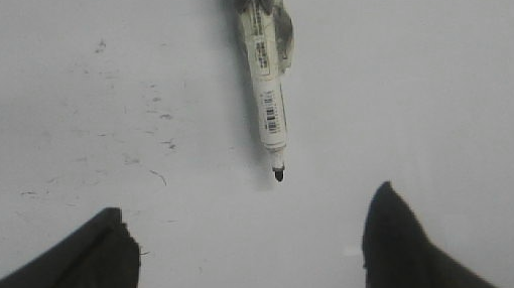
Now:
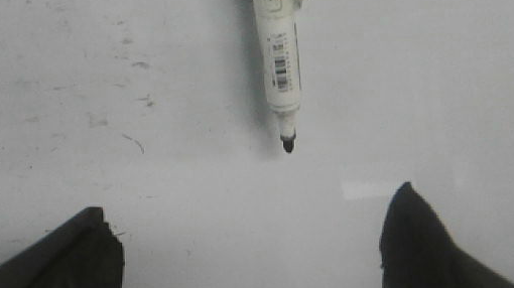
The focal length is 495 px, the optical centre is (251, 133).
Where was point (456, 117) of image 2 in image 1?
[408, 153]
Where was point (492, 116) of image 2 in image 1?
[437, 152]
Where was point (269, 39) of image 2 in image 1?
[261, 95]
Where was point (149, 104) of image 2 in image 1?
[171, 146]
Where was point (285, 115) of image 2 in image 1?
[275, 151]
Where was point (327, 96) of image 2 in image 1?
[307, 138]
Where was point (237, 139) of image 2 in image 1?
[239, 173]
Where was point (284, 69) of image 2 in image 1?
[273, 117]
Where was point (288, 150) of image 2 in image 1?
[279, 179]
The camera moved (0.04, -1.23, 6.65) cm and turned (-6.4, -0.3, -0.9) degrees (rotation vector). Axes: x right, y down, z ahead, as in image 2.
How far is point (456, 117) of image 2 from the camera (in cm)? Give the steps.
Match in image 1: (408, 153)
Lens distortion: small
With the camera's turn undone = (408, 153) rotated by (6.4, 0.3, 0.9) degrees = (411, 100)
Parallax in x = 411 - 456 = -45 px
Pixels from centre = 411 - 251 = 160 px
Depth = (focal length * move right - pixels from centre * move ahead) / parallax = (495 * 0.04 - 160 * 6.65) / (-45) = (19.8 - 1064) / (-45) = -1044.2 / (-45) = 23.2 cm
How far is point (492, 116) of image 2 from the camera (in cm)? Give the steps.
Match in image 1: (437, 152)
Lens distortion: small
With the camera's turn undone = (437, 152) rotated by (6.4, 0.3, 0.9) degrees = (440, 100)
Parallax in x = 440 - 492 = -52 px
Pixels from centre = 440 - 251 = 189 px
Depth = (focal length * move right - pixels from centre * move ahead) / parallax = (495 * 0.04 - 189 * 6.65) / (-52) = (19.8 - 1256.85) / (-52) = -1237.05 / (-52) = 23.8 cm
